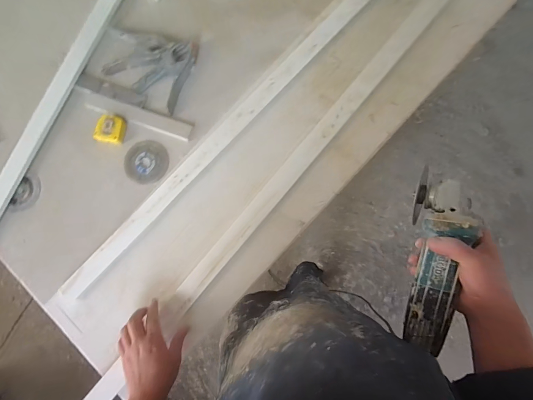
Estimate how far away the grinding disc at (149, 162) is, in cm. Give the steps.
Edge pixels: (123, 162), (169, 162)
Physical span ≈ 9.7 cm
Span in pixels = 169 − 123 = 46 px
Focal length ≈ 270 px
Depth = focal length × physical span ÷ span in pixels = 270 × 9.7 ÷ 46 = 56.9 cm
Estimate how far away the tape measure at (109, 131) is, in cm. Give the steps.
Edge pixels: (94, 129), (126, 129)
Physical span ≈ 6.9 cm
Span in pixels = 126 − 94 = 32 px
Depth = focal length × physical span ÷ span in pixels = 270 × 6.9 ÷ 32 = 58.2 cm
